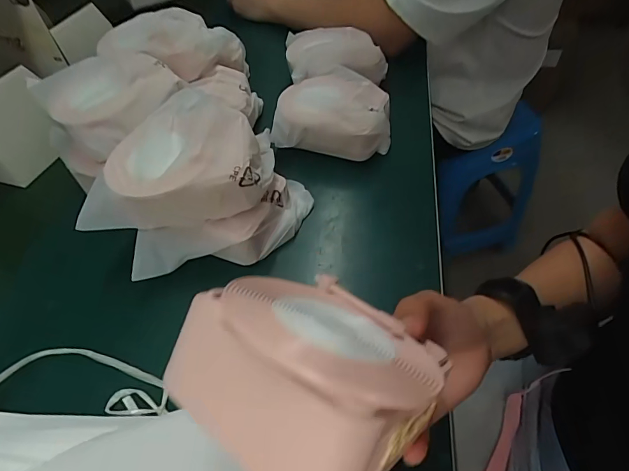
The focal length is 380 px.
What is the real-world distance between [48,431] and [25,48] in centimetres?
53.8

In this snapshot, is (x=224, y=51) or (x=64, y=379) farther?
(x=224, y=51)

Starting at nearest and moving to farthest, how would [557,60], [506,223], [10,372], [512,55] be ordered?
[10,372], [512,55], [506,223], [557,60]

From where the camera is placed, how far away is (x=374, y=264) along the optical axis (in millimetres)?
411

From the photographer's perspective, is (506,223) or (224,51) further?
(506,223)

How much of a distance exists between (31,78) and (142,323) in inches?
12.39

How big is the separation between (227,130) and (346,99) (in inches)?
6.74

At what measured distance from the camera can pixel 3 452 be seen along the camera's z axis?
0.898 feet

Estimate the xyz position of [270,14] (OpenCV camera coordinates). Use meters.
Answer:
(-0.082, -0.416, 0.723)

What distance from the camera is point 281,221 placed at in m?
0.404

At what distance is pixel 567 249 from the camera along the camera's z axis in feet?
1.203

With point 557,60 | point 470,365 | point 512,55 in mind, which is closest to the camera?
point 470,365

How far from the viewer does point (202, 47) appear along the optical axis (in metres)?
0.505

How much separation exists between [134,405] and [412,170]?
0.383 m

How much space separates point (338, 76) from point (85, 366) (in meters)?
0.429

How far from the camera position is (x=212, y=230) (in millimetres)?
368

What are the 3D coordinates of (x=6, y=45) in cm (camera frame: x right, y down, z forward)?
(-44.3, -27.4, 56.6)

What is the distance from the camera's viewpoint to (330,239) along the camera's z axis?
0.416m

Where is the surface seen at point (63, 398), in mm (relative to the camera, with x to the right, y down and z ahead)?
(-208, 135, 325)

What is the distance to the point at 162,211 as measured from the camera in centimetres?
35.0

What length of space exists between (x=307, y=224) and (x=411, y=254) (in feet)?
0.389

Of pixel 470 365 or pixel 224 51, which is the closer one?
pixel 470 365

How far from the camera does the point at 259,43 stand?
0.869 m
